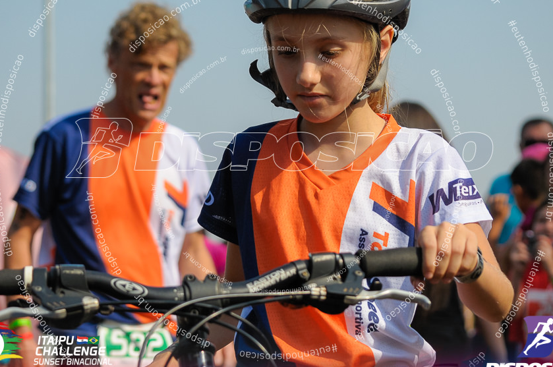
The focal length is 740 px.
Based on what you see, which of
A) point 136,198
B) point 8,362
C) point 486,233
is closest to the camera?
point 486,233

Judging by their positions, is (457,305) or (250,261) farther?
(457,305)

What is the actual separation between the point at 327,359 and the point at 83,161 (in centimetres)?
294

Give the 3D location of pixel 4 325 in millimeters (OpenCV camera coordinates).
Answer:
(-1351, 706, 3665)

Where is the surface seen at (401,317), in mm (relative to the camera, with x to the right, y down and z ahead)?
(404, 434, 2397)

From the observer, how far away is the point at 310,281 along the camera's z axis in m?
1.86

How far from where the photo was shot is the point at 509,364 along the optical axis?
275 cm

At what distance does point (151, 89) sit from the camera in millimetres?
4903

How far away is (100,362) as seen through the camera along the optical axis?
3.80m

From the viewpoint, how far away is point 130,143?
16.2 feet

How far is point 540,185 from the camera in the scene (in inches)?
234

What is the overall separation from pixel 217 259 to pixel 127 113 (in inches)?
76.0

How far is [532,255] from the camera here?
18.7 feet

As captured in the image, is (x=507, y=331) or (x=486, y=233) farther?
(x=507, y=331)

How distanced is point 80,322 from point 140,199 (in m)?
3.06

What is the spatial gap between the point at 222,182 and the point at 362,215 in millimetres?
572

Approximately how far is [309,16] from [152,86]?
2.58 metres

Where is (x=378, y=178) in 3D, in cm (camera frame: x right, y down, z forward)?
(34, -2, 247)

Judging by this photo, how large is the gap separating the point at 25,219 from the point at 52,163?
0.40m

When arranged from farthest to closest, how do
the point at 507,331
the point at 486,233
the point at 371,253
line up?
the point at 507,331, the point at 486,233, the point at 371,253

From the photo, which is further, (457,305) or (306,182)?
(457,305)

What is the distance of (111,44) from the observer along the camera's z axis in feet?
16.8

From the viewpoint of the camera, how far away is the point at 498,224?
6.10 meters
